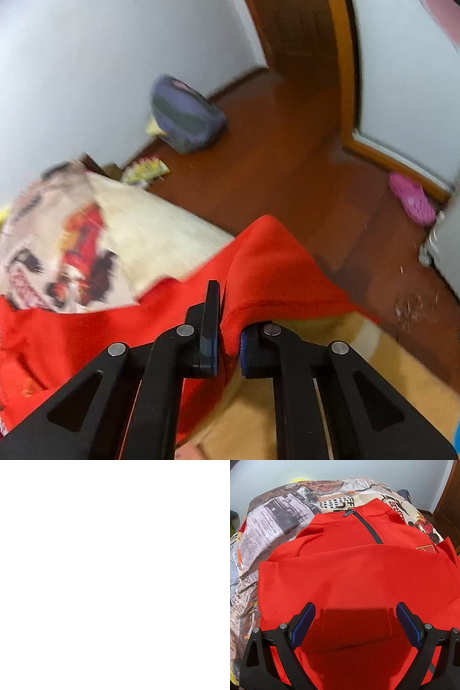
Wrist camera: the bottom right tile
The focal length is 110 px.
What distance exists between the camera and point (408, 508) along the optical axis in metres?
0.309

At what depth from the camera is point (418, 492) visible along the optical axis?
956 millimetres

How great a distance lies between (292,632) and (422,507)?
2118 mm

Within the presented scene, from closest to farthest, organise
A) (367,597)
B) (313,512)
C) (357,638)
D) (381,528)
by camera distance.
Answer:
(357,638)
(367,597)
(381,528)
(313,512)

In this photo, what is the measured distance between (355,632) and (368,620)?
0.023 metres

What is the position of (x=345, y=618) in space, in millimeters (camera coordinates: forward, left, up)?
(137, 0, -58)

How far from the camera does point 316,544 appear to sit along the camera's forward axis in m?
0.207

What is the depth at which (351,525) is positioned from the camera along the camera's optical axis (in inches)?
8.55

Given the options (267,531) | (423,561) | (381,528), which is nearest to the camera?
(423,561)

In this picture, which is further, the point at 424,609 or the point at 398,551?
the point at 398,551

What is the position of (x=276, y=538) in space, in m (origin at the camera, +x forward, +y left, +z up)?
(0.239, 0.188, 0.096)

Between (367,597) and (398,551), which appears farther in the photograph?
(398,551)

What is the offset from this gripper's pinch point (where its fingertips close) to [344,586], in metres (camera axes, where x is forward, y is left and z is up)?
(0.028, 0.014, 0.016)

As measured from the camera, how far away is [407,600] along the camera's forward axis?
141 mm

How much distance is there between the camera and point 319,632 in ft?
0.429

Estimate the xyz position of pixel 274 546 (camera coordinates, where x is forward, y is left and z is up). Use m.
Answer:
(0.251, 0.198, 0.077)

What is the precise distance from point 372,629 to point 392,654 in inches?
1.92

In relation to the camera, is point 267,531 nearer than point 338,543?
No

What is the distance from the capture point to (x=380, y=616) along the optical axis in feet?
0.431

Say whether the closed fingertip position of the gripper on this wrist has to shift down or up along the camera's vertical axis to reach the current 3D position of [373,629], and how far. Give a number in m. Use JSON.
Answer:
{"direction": "down", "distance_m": 0.038}

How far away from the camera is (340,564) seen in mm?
175

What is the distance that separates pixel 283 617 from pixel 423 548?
1.004ft

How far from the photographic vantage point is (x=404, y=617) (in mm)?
84

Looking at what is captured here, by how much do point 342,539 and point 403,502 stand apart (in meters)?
0.348

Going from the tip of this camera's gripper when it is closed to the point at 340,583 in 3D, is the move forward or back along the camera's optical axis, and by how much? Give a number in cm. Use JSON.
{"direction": "forward", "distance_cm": 3.1}

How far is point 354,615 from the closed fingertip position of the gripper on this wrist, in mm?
22

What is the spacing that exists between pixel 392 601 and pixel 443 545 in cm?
27.7
